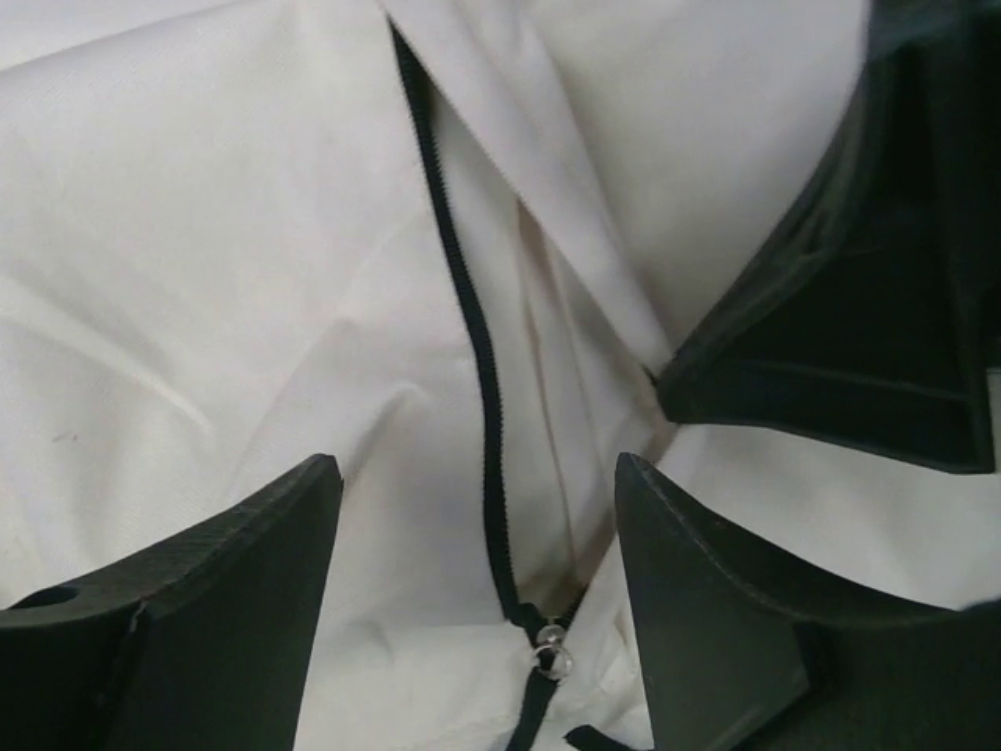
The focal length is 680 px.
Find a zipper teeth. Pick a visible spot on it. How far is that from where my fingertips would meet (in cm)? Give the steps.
Where the fingertips would meet: at (475, 469), depth ≈ 14.9 cm
Zipper teeth: at (412, 71), depth ≈ 20.1 cm
Forward = object depth - fingertip depth = 20.1 - 14.9 = 5.2 cm
Right of the fingertips ≈ -2.1 cm
Down from the fingertips ≈ -11.2 cm
Straight-line distance = √(forward² + right² + down²) = √(5.2² + (-2.1)² + (-11.2)²) = 12.5 cm
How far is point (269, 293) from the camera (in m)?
0.208
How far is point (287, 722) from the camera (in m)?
0.112
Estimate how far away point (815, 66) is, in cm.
20.1
